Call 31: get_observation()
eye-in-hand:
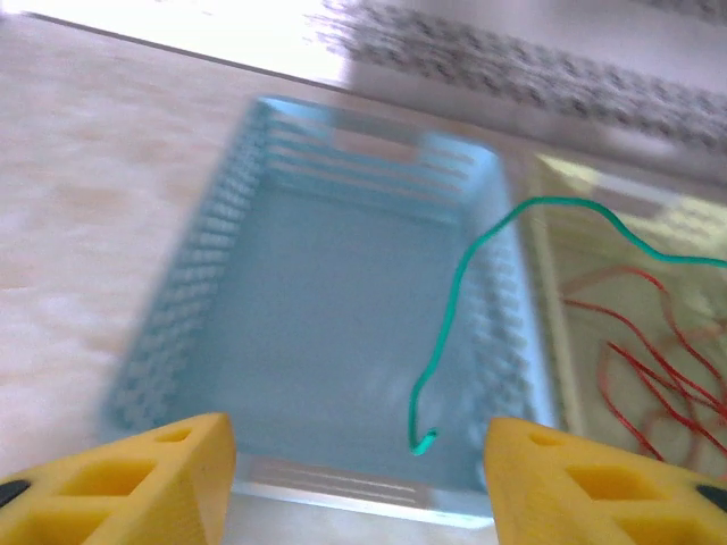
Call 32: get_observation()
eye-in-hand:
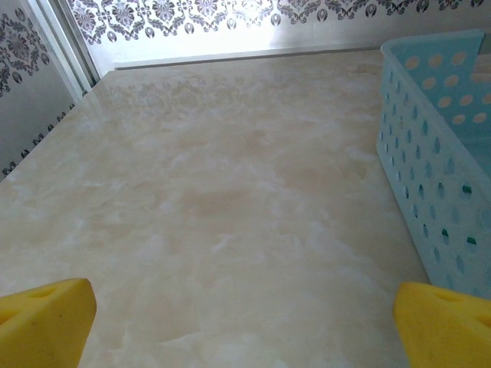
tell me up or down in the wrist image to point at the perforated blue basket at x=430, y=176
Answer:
Move the hand up.
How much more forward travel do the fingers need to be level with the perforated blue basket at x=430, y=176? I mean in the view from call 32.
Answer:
Roughly 63 mm.
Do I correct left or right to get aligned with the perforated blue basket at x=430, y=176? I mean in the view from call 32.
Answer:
The perforated blue basket at x=430, y=176? right.
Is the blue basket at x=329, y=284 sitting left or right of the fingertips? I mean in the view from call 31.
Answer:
Should be left.
